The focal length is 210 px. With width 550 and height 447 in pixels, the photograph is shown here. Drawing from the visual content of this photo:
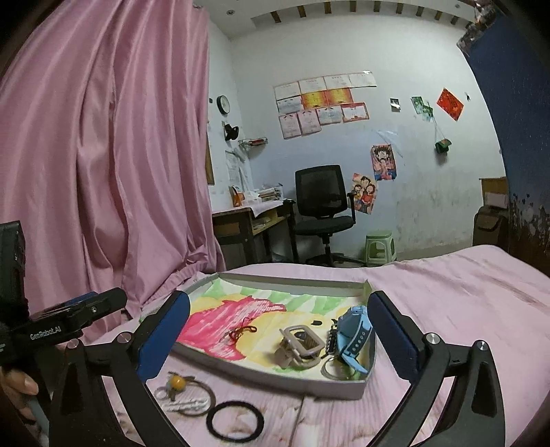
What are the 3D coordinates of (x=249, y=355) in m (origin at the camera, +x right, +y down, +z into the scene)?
(-0.037, 0.169, 0.254)

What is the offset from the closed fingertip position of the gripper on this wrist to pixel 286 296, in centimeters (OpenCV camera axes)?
(1.9, 9.4, 28.6)

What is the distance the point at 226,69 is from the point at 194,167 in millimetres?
1801

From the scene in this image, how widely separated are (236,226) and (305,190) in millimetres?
1019

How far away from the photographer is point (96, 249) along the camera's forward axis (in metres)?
0.460

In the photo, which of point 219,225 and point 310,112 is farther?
point 310,112

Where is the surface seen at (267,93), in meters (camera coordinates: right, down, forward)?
(-0.100, -1.579, 2.043)

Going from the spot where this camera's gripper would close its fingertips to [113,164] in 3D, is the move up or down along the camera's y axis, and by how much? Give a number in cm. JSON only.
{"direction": "up", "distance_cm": 25.3}

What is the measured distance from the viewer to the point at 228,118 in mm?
1826

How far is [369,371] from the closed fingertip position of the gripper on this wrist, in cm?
14.8

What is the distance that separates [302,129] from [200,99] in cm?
117.7

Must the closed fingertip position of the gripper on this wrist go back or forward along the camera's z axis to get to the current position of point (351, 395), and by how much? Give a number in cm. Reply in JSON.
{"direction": "forward", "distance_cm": 2.8}

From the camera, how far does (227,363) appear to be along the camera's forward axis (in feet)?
0.665

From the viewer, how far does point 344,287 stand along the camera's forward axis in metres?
0.390

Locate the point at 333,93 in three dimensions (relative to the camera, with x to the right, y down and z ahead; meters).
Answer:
(0.614, -1.488, 1.856)

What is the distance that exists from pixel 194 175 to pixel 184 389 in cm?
100.1

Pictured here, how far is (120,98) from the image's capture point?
0.522 meters

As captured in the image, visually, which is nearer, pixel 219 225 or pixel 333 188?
pixel 219 225

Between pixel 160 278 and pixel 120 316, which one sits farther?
pixel 160 278

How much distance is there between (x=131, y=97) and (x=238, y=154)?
1.326 m

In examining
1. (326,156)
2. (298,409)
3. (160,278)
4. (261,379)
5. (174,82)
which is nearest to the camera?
(298,409)

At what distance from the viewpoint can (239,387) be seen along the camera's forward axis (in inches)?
7.61

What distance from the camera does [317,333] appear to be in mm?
288

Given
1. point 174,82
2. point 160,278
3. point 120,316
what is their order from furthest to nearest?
point 174,82 → point 160,278 → point 120,316

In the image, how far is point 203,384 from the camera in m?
0.188

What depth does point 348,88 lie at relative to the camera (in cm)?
180.1

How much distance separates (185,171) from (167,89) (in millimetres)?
473
